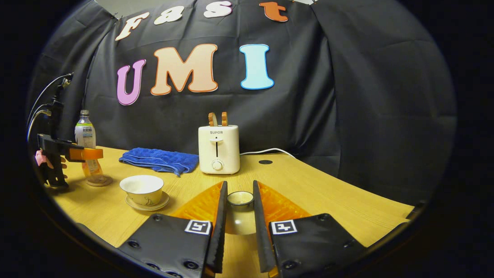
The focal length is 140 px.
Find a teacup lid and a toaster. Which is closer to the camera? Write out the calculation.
Teacup lid: at (240, 199), depth ≈ 11.3 cm
Toaster: at (219, 149), depth ≈ 42.6 cm
Comparison: 11.3 < 42.6
Closer to the camera: teacup lid
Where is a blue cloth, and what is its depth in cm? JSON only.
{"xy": [159, 159], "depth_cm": 46.7}
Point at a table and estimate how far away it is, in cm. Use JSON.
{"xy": [314, 193], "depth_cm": 26.5}
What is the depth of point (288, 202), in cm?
8.9
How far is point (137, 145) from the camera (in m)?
0.733
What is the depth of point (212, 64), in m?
0.727
